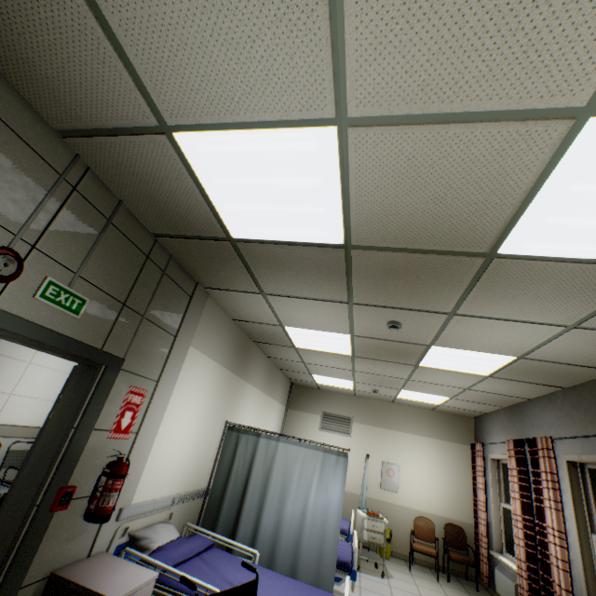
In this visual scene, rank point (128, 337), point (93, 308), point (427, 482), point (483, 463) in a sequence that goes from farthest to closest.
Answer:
point (427, 482), point (483, 463), point (128, 337), point (93, 308)

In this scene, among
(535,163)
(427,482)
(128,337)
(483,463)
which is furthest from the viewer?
(427,482)

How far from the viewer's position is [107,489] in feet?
7.79

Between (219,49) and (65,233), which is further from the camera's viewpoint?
(65,233)

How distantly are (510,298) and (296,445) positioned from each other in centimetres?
319

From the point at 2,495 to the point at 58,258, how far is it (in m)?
5.22

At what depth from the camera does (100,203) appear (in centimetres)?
222

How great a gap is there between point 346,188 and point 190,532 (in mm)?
4706

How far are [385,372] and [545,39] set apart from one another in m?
5.05

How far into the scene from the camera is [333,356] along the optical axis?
519 centimetres

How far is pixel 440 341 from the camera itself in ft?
11.9

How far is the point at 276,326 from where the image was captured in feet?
14.4

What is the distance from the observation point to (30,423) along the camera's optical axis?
491 centimetres

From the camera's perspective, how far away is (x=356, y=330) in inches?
152

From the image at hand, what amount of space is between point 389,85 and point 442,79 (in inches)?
8.1

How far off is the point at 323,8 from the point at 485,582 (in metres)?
8.61

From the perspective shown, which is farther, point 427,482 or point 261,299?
point 427,482

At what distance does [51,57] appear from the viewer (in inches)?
57.5

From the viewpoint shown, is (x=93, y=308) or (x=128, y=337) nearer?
(x=93, y=308)

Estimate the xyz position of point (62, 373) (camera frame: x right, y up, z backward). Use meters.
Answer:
(-4.22, -1.36, -5.35)

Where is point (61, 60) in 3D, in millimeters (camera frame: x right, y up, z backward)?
(-1162, 1167, -1467)

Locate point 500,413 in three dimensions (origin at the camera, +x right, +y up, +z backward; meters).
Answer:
(4.18, -2.38, -6.16)

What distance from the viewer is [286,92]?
4.54ft
